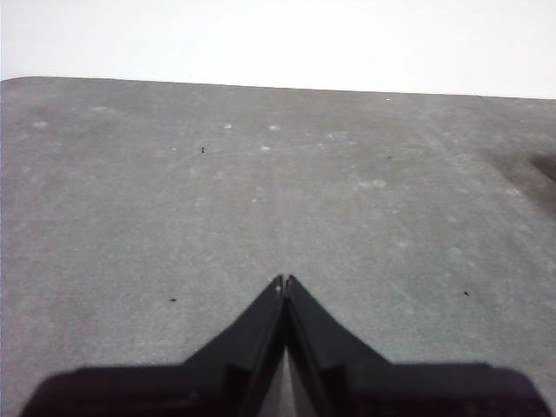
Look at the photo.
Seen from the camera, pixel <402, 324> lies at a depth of 0.271 m.
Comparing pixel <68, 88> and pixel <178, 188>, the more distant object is pixel <68, 88>.
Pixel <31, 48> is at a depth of 0.643 m.
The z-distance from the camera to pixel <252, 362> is 0.079 m.
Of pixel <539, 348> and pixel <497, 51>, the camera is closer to pixel <539, 348>.
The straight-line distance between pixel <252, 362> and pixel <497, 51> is 0.820 m.
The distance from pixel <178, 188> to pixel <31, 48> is 0.459 m.
